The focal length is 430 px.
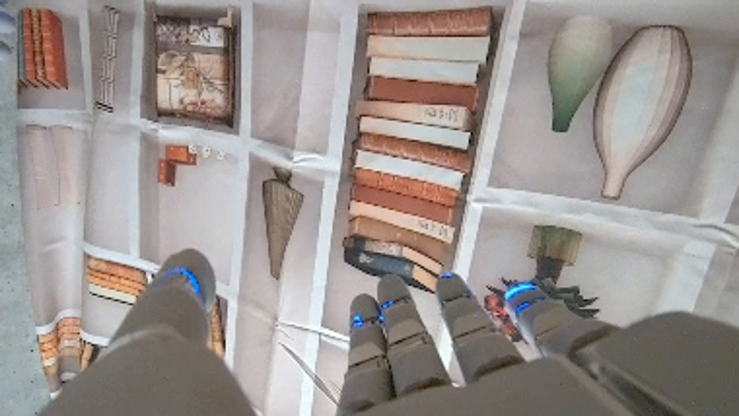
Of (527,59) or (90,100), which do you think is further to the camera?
(90,100)

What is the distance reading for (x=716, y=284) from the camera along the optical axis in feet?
1.34

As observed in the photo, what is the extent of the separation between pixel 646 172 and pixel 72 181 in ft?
2.63

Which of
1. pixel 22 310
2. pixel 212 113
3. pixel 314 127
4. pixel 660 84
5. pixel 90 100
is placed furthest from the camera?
pixel 22 310

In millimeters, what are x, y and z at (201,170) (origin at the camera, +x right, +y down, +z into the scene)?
(-246, -49, 611)

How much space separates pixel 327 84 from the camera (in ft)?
1.66

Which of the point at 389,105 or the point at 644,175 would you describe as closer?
the point at 644,175

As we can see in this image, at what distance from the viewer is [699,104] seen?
1.312 feet

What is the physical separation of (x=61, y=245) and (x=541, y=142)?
30.56 inches

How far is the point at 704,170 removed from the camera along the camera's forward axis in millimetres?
402

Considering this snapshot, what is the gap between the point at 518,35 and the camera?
1.368 ft

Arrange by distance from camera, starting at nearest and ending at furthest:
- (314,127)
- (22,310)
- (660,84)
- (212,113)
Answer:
1. (660,84)
2. (314,127)
3. (212,113)
4. (22,310)

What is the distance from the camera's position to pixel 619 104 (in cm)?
41.2

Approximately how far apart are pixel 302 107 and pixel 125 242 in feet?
1.24

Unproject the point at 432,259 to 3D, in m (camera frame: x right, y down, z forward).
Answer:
(0.065, 0.054, 0.476)

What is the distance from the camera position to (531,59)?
42.2cm

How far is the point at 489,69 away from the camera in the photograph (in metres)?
0.43

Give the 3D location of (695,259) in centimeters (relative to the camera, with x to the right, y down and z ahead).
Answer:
(27.4, 4.5, 40.7)

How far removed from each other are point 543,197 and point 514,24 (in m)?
0.14

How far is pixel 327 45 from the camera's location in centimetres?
49.9

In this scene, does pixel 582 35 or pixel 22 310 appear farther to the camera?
pixel 22 310

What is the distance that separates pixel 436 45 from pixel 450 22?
0.068ft

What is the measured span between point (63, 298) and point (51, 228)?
125 millimetres
